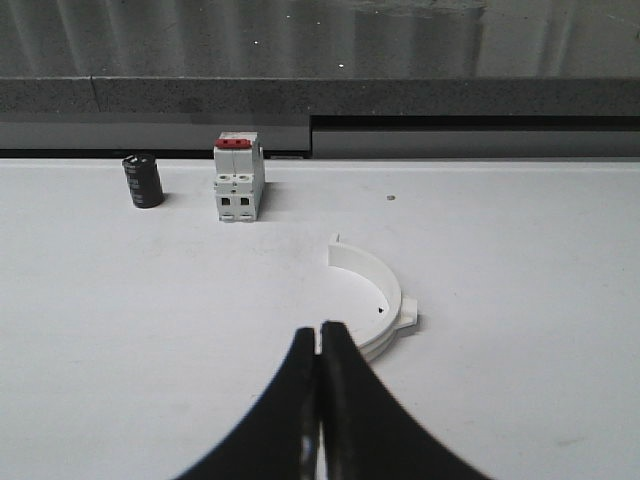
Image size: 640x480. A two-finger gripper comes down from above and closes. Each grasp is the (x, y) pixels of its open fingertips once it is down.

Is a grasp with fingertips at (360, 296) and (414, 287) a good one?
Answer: Yes

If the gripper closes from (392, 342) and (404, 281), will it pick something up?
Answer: No

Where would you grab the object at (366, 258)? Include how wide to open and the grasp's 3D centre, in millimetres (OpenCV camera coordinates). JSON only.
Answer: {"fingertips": [[368, 296], [408, 290]], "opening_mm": 31, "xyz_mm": [54, 49, 367]}

